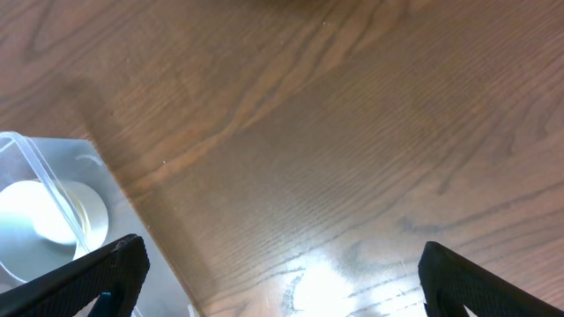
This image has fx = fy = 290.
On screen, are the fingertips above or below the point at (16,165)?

Below.

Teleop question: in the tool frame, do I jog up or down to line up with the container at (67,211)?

Down.

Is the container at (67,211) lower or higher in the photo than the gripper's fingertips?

Higher.

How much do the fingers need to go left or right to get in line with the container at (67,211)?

Left by 214 millimeters.

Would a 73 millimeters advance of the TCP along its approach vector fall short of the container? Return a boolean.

True

